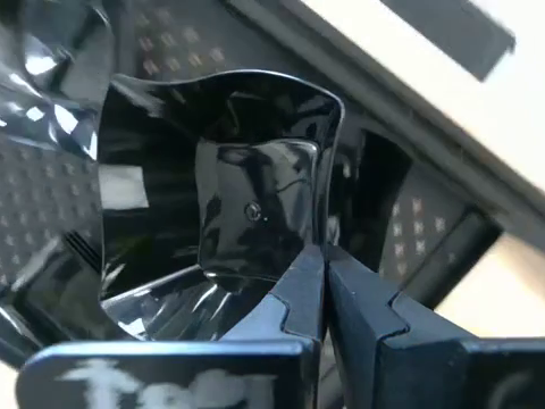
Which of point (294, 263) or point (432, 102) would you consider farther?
point (432, 102)

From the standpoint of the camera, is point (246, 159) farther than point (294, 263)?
Yes

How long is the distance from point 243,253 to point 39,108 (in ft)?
0.42

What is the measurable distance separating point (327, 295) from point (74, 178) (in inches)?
6.59

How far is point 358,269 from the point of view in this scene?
0.09 m

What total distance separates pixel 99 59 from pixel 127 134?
69 mm

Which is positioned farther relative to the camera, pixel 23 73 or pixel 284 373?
pixel 23 73

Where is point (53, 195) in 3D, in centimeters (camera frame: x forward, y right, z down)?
(20.6, -11.8, -0.5)

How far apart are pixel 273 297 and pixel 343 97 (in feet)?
0.41

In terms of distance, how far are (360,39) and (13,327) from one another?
0.814 feet

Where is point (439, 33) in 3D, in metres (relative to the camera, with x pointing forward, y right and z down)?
(0.176, 0.083, -0.084)

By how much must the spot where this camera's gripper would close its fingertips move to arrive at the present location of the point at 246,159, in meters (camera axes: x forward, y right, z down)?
(0.041, -0.028, -0.036)

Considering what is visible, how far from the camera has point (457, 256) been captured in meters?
0.19

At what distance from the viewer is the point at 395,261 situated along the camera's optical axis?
7.57 inches

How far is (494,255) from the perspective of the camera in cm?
18.9

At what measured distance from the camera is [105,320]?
21.3 cm

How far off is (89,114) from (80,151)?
2.1 cm

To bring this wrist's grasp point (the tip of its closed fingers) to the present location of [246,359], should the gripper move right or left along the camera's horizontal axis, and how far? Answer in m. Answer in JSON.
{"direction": "left", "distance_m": 0.020}

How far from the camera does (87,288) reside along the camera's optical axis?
0.694 ft

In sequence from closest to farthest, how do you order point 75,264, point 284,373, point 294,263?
1. point 284,373
2. point 294,263
3. point 75,264

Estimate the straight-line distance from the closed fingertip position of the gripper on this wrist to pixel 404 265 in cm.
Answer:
10.0

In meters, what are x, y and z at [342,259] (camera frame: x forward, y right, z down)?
(0.093, 0.018, 0.014)

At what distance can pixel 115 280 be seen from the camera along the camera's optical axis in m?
0.14

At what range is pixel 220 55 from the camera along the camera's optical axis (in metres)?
0.18

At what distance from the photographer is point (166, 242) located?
0.15 metres

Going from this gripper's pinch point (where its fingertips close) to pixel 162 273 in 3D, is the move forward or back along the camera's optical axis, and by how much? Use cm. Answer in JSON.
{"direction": "forward", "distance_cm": 4.3}

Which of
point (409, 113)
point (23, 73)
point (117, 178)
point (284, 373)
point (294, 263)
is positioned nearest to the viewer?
point (284, 373)
